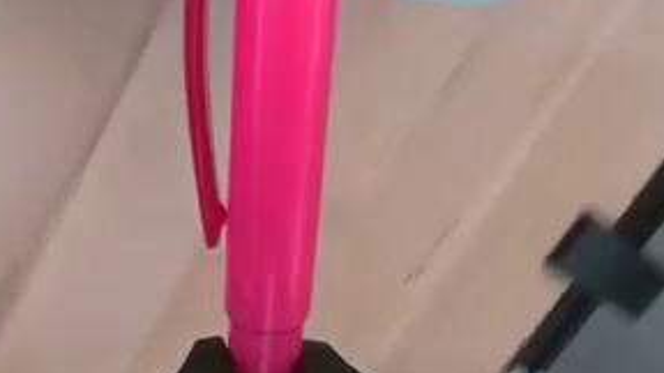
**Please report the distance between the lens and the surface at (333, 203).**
257 millimeters

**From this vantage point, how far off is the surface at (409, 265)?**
282 millimeters

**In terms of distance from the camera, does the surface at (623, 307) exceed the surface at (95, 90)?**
Yep

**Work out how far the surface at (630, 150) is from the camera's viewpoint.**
303 millimeters

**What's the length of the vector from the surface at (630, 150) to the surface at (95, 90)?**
201 millimeters

